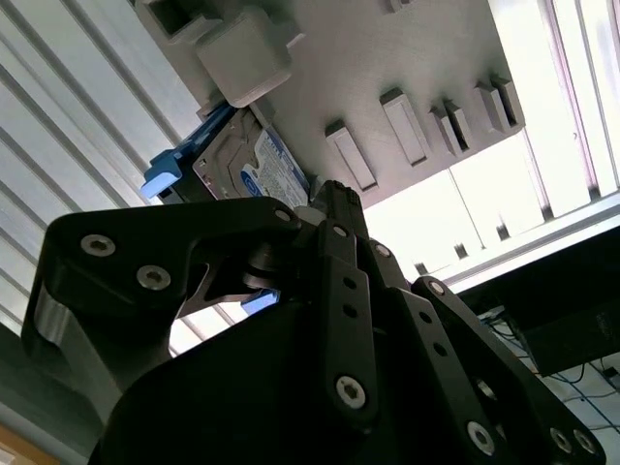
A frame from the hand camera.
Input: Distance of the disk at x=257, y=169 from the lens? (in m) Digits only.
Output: 0.215
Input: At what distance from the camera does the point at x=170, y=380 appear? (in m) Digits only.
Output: 0.062
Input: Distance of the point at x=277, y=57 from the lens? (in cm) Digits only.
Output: 14.3
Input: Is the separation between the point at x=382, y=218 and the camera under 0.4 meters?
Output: yes
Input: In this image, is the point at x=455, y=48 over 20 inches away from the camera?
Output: no
